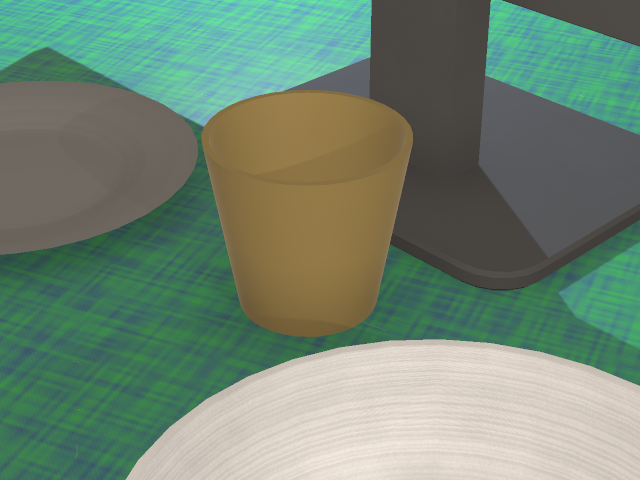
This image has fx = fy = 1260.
Estimate, in the real 3D scene, the distance from pixel <235, 243> to the cup located at <307, 229>.
a: 6.7cm
b: 2.3cm
c: 3.9cm
Answer:
c
camera to pixel <528, 185> distance pls
a: 27.7cm
b: 41.8cm
c: 63.0cm
Answer:
c
How far is the cup located at <307, 229> from me, looking through this camera?
a: 100.4cm
b: 49.8cm
c: 202.6cm
Answer:
b
What depth would a depth sensor at the camera report for pixel <546, 389>?
a: 18.8cm
b: 8.6cm
c: 40.9cm
Answer:
c
